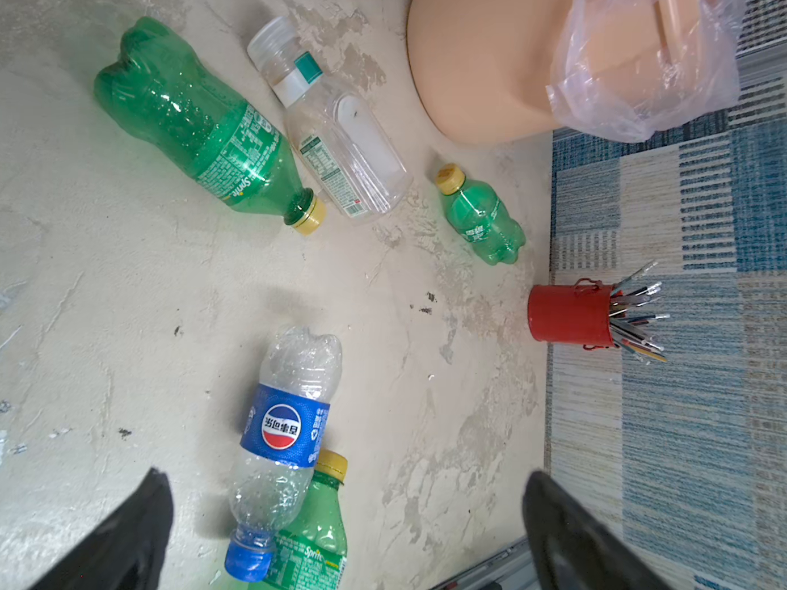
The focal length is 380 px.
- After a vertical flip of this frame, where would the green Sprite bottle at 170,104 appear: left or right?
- left
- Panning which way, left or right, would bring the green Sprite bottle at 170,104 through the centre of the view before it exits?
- left
